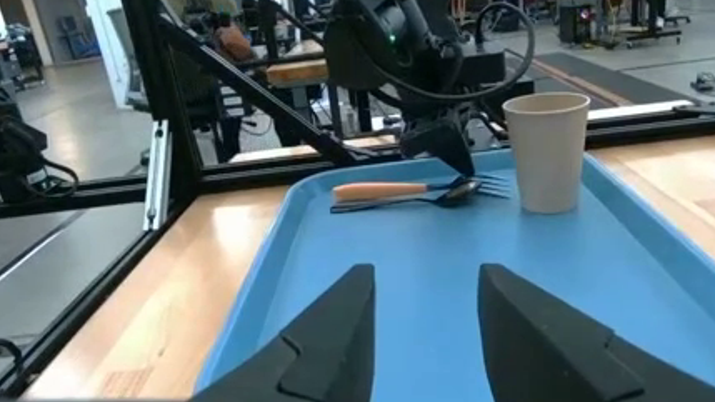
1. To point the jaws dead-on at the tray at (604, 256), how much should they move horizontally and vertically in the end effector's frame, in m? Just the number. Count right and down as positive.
0.170, 0.151
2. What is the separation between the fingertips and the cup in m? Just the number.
0.408
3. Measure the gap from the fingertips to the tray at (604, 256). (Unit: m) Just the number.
0.373
